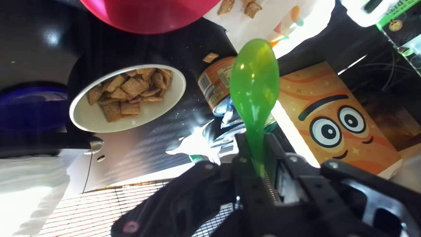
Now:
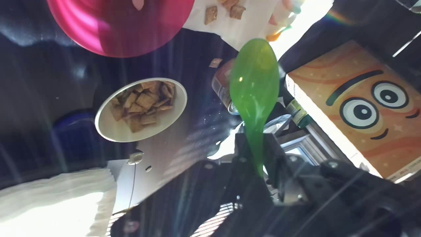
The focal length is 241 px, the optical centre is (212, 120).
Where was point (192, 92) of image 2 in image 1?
hidden
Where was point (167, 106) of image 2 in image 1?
[156, 97]
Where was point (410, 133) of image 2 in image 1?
[364, 158]
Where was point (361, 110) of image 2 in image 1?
[328, 130]
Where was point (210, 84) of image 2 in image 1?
[197, 79]
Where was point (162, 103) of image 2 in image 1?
[153, 93]
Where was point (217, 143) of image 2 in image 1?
[180, 138]
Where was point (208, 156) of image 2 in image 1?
[167, 151]
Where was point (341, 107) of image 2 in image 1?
[311, 124]
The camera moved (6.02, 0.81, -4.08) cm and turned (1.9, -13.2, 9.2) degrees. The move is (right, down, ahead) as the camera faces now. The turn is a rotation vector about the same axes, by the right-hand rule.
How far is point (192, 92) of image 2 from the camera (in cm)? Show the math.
In image 1: hidden, so can't triangulate
Estimated depth ≈ 43.1 cm
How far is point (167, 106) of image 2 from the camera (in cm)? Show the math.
In image 1: (156, 97)
Lens distortion: small
Without the rotation = (156, 97) rotated by (-1.9, 13.2, -9.2) degrees = (210, 110)
Shift in x = 210 - 167 = 43 px
Pixels from centre = 210 - 212 = -2 px
Depth = (focal length × move right - pixels from centre × move ahead) / shift = (241 × 6.02 - (-2) × (-4.08)) / 43 = (1450.82 - 8.16) / 43 = 1442.66 / 43 = 33.6 cm
